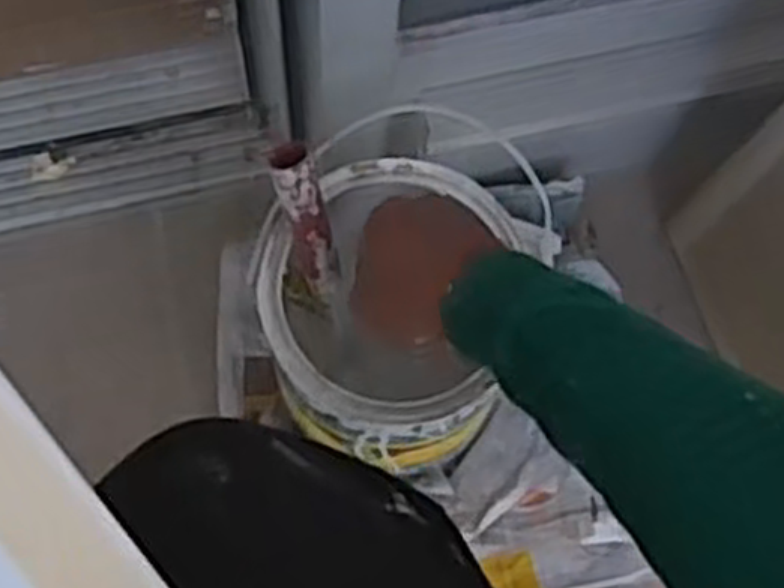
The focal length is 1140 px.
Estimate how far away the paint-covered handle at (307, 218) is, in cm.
68.2
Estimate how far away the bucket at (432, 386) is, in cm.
76.7
